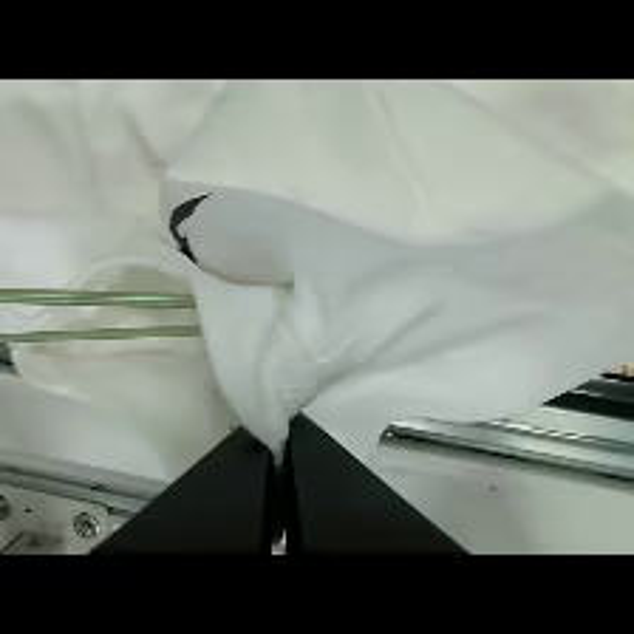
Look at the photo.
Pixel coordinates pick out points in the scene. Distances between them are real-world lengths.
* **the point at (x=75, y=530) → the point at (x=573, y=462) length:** 37.9 centimeters.
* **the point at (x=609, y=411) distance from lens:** 41.9 centimeters.
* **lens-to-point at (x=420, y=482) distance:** 45.8 centimeters.
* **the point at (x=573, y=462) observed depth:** 43.2 centimeters.
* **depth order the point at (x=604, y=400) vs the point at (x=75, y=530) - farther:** The point at (x=75, y=530).
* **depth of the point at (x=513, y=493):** 44.6 centimeters.
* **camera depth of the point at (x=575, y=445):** 42.9 centimeters.
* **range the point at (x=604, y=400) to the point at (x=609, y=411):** 0.8 centimeters.
